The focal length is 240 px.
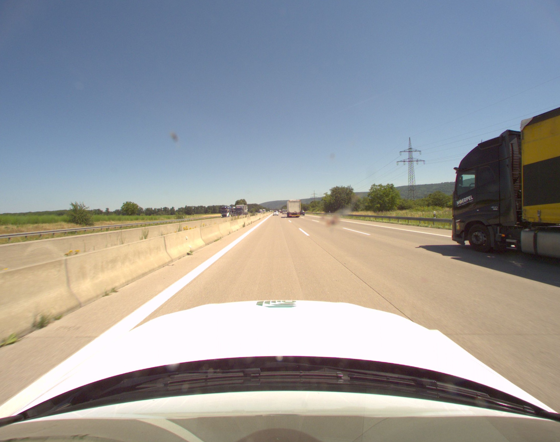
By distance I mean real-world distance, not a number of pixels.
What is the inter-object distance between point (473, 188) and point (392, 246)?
3470mm

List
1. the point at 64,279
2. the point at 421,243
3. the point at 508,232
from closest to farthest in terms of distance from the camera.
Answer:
the point at 64,279 < the point at 508,232 < the point at 421,243

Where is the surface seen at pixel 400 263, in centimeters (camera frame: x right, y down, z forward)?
(332, 115, 694)

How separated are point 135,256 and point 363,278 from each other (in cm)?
536

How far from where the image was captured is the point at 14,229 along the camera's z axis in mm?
27642

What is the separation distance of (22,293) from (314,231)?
52.7 ft

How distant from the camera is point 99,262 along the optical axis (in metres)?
4.70

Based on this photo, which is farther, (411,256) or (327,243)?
(327,243)

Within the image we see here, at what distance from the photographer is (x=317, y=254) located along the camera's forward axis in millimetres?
8576

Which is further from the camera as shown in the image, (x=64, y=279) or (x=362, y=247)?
(x=362, y=247)

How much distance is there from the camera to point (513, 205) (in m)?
7.36

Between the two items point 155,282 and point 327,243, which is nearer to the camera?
point 155,282

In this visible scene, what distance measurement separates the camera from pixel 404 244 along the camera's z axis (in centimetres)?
1081

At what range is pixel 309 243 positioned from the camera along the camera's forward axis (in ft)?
37.4

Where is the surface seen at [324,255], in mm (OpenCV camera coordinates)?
(1473, 1115, 8313)

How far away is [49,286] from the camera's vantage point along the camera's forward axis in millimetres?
3605

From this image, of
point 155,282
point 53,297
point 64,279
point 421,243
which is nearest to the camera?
point 53,297

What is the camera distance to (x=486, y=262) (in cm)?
692

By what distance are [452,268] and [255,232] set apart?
42.3 feet

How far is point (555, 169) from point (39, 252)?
506 inches

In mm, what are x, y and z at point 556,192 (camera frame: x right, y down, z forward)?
(6954, -725, 6341)

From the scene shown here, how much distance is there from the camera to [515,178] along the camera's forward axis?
732 cm

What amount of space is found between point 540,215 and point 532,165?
1366 mm
